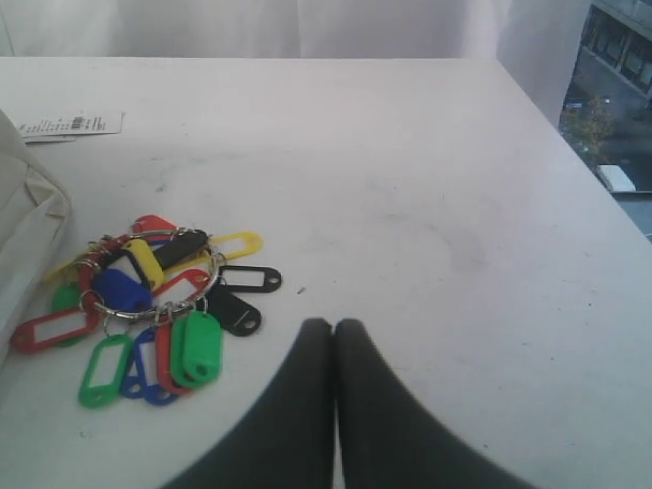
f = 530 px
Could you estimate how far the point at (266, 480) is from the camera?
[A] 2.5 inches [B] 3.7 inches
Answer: [A] 2.5 inches
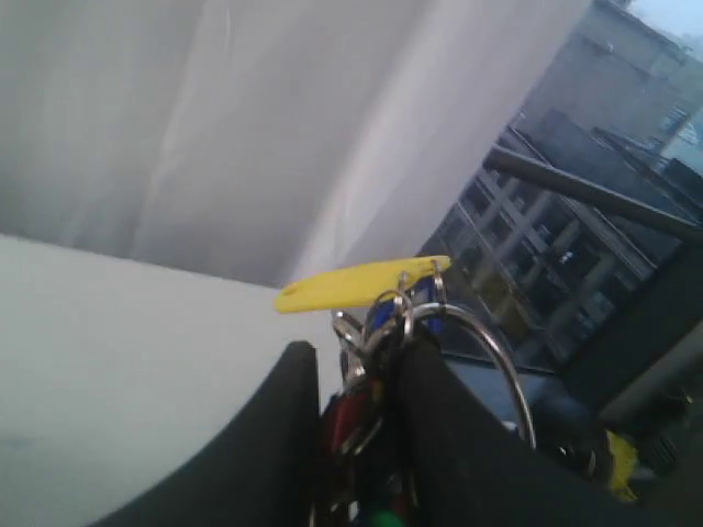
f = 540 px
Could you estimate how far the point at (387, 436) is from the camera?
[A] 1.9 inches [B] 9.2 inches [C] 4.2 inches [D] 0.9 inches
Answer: [C] 4.2 inches
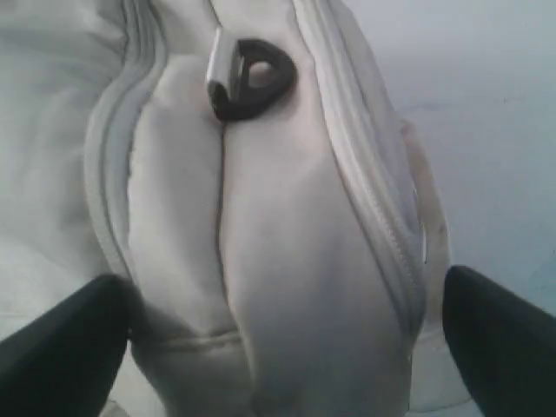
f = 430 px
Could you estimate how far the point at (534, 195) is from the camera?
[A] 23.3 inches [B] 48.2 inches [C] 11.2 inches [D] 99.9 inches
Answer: [C] 11.2 inches
